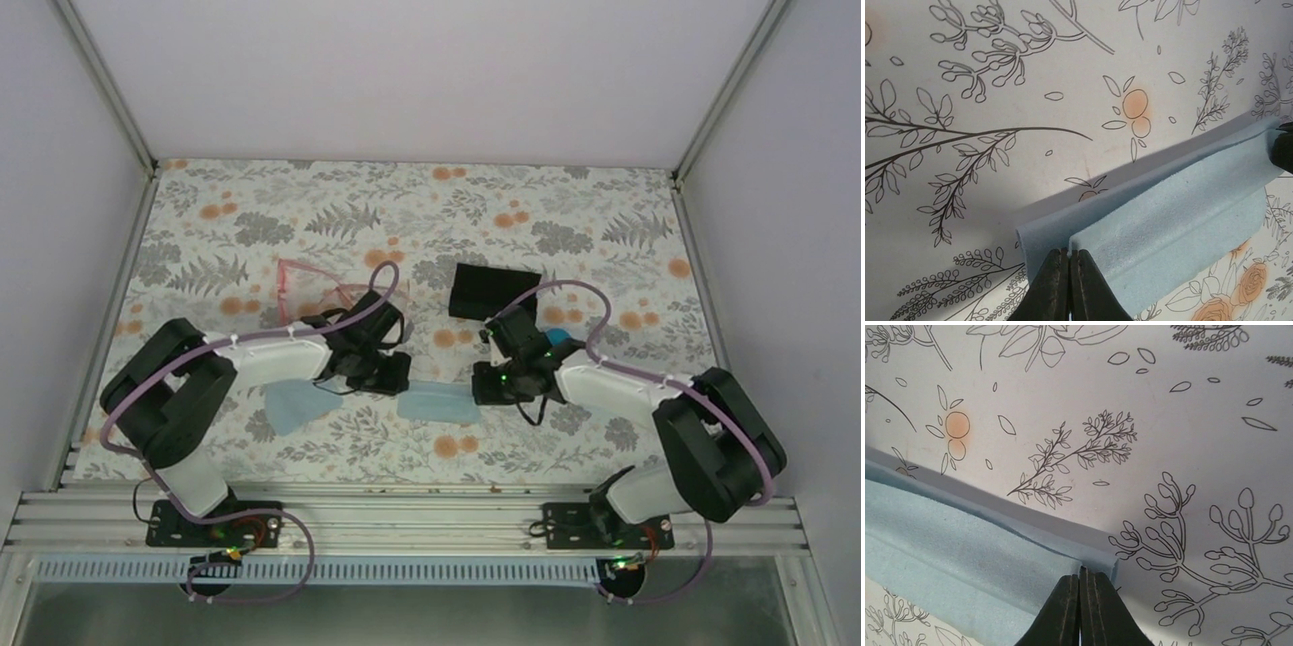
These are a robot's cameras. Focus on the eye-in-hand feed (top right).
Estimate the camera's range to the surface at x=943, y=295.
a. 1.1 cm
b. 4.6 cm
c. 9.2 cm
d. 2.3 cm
c.
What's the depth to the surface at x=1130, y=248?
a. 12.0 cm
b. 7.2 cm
a.
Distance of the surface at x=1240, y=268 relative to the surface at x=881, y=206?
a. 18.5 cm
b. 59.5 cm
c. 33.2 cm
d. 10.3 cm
a.
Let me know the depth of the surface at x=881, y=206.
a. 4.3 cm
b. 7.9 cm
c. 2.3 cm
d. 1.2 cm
b.
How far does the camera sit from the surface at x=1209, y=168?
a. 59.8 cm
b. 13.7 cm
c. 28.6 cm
b.
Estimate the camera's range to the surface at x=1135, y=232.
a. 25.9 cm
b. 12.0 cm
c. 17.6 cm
b.
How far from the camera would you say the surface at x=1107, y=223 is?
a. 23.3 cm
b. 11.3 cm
b.
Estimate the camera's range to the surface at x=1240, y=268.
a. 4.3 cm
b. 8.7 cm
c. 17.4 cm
c.
